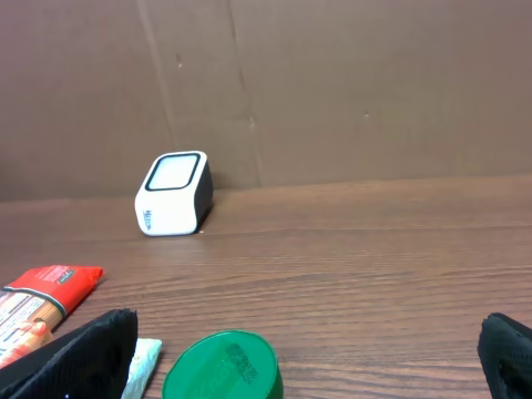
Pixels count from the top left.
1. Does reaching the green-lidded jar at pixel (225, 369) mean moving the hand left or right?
The lateral correction needed for the green-lidded jar at pixel (225, 369) is to the left.
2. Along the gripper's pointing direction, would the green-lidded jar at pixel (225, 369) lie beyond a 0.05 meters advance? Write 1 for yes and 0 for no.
1
